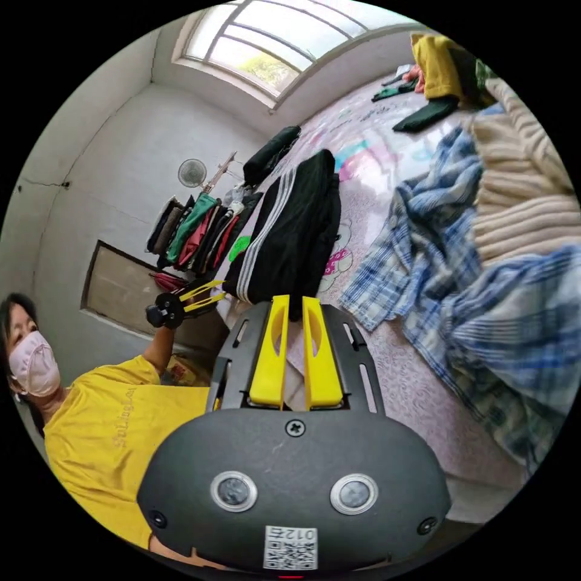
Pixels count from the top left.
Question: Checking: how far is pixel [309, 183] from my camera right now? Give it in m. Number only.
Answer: 0.342

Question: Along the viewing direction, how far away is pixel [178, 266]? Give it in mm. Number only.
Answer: 890

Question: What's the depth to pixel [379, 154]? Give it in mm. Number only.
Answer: 313

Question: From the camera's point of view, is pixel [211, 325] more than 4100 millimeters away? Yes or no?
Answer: no

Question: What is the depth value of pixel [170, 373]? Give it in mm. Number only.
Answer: 2103

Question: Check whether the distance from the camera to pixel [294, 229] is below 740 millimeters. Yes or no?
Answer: yes

